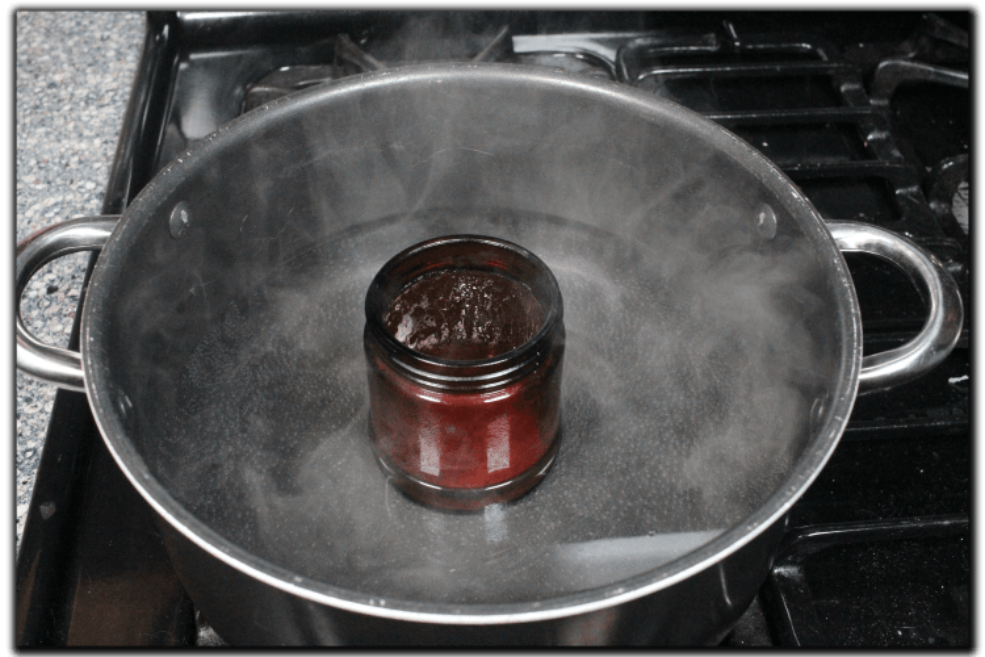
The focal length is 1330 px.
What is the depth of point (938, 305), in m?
0.522
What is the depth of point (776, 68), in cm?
74.5
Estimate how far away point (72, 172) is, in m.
0.705
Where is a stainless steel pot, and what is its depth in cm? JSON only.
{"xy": [640, 354], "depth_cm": 62.1}
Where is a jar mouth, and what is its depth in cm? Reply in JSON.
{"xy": [462, 262], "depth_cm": 55.6}
